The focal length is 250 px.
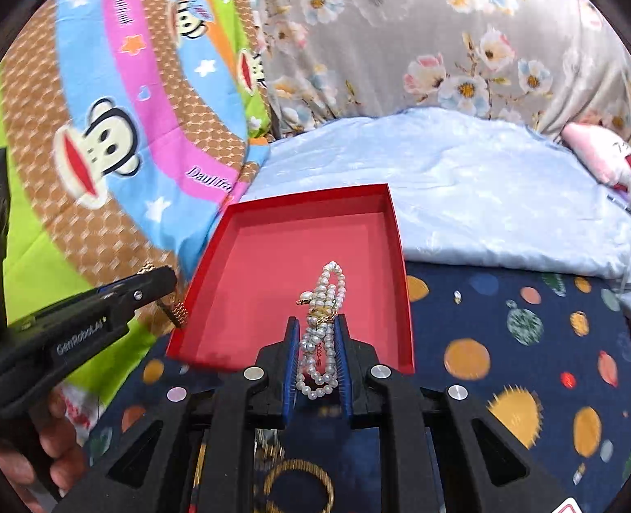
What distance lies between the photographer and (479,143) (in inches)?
24.08

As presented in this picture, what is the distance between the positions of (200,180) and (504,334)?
58.2cm

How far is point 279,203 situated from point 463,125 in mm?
805

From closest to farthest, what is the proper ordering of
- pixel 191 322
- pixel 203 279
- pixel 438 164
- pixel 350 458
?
pixel 350 458, pixel 191 322, pixel 203 279, pixel 438 164

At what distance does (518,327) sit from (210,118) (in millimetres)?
751

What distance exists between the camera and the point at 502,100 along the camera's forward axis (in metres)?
0.640

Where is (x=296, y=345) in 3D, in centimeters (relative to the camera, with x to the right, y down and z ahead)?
(-0.7, 3.4, 9.2)

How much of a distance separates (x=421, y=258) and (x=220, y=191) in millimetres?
393

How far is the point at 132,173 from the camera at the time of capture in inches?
14.57

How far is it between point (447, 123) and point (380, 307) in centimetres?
84.6

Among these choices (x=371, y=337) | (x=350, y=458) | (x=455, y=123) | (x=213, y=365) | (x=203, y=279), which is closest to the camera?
(x=350, y=458)

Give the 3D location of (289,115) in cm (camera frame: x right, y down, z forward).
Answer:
(-11.5, -62.0, 98.8)

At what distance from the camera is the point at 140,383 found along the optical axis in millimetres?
236

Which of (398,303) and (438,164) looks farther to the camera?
(438,164)

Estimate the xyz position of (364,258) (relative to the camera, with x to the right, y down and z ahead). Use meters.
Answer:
(0.061, 0.002, 0.307)

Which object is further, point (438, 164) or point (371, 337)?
point (438, 164)

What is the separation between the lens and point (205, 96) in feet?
1.784

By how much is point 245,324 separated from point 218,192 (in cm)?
30.2

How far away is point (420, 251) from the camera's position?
0.303 metres

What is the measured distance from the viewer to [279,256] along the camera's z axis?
1.117ft

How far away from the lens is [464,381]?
184 mm

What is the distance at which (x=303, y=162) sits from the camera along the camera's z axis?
63.7cm

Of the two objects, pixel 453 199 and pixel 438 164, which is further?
pixel 438 164
